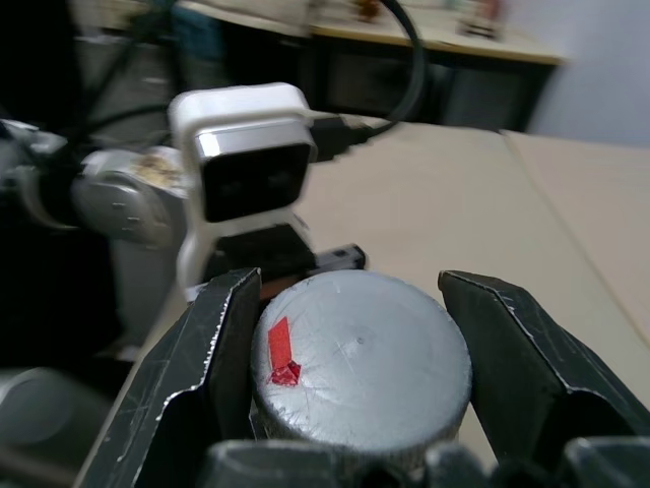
- How far does the camera sit from the grey ribbed lid at pixel (361, 356)?
A. 43 millimetres B. 254 millimetres C. 77 millimetres D. 140 millimetres
- C. 77 millimetres
- what's the real distance the spot at pixel (285, 116) to the grey ribbed lid at pixel (361, 356)
A. 136 millimetres B. 88 millimetres C. 57 millimetres
- B. 88 millimetres
- Is the distance from the camera to the spot at pixel (285, 116) greater than the distance to the spot at pixel (406, 313)?
A. Yes B. No
- A. Yes
- How much more distant from the viewpoint is the spot at pixel (285, 243) than the spot at pixel (359, 296)?
A. 48 millimetres B. 90 millimetres C. 311 millimetres D. 167 millimetres
- B. 90 millimetres
- Check the photo: how much farther is the spot at pixel (196, 168) than the spot at pixel (415, 322)?
A. 46 millimetres B. 67 millimetres C. 143 millimetres D. 98 millimetres
- A. 46 millimetres
- Give the depth of the spot at pixel (43, 159) relative to the camera.
A. 244 millimetres B. 73 millimetres C. 163 millimetres D. 109 millimetres
- A. 244 millimetres
- Give the 3D distance separating the spot at pixel (196, 168) and the spot at pixel (406, 313).
A. 84 millimetres B. 19 millimetres C. 9 millimetres D. 40 millimetres
- A. 84 millimetres
